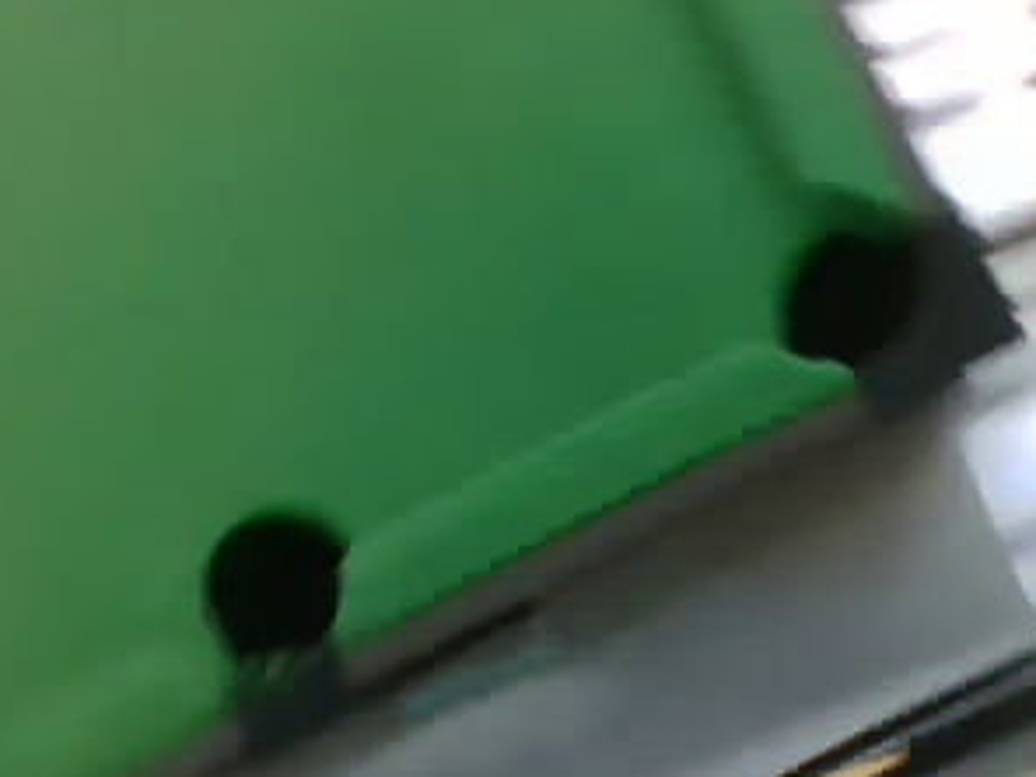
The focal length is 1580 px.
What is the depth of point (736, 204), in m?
0.373
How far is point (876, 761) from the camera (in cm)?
40.4
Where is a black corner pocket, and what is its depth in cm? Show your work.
Pixel: (278, 558)
Edge pixels: (276, 512), (276, 652)
Size in the image = 652 − 512 = 140 px
Physical size ≈ 3.2 cm
Depth = focal length × physical size ÷ size in the image = 1580 × 3.2 ÷ 140 = 36.1 cm
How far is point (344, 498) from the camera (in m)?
0.364
